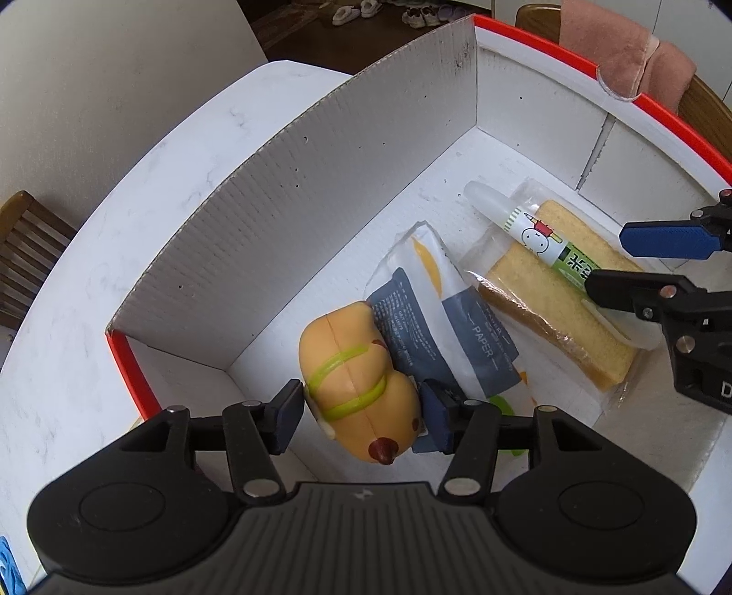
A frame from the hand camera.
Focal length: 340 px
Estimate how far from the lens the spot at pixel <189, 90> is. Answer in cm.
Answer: 85.4 cm.
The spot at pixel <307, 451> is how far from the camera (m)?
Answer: The camera is 0.196 m from the spot at pixel <307, 451>.
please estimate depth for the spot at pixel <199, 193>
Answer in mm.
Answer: The spot at pixel <199, 193> sits about 296 mm away.
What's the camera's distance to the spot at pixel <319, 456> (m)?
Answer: That's 0.194 m.
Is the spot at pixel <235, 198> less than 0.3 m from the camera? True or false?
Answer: true
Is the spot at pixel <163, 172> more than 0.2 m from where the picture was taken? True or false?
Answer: true
